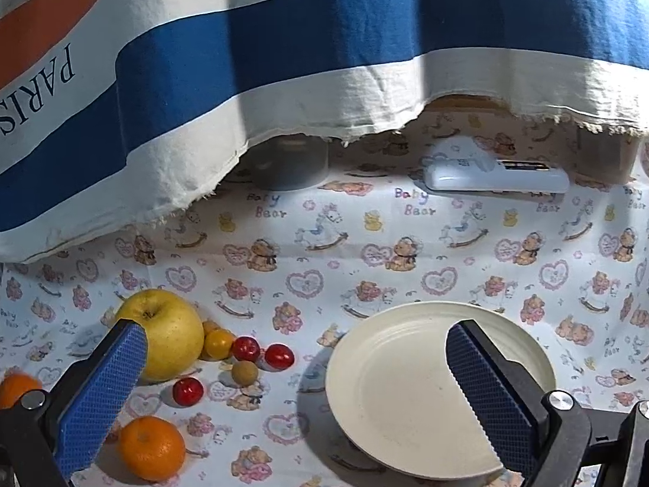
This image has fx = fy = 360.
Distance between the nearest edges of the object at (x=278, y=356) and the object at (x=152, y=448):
11cm
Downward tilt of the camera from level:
27°
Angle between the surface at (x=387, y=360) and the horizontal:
5°
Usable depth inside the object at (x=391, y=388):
2cm
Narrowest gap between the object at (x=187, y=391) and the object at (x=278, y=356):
6cm
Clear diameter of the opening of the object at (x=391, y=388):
18cm
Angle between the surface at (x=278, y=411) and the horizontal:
0°
